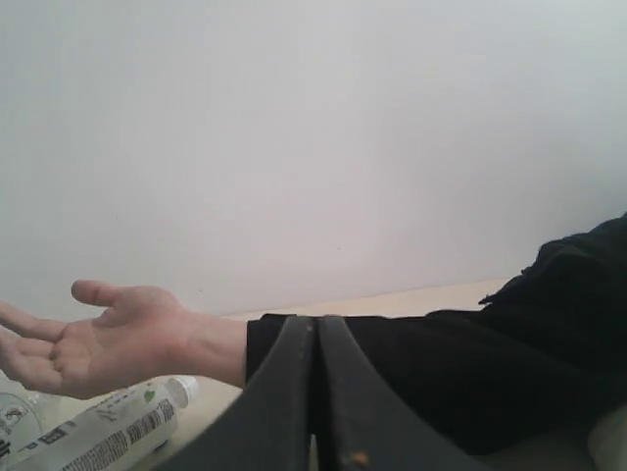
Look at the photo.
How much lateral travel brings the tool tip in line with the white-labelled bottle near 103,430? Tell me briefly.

Something like 175mm left.

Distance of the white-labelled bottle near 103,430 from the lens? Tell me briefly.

Its depth is about 412mm.

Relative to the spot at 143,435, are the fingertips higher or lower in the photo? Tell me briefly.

The fingertips are higher in the photo.

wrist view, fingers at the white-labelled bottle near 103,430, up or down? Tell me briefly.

I'd say down.

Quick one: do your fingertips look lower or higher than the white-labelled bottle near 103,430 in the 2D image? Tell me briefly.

The fingertips are higher in the 2D image.

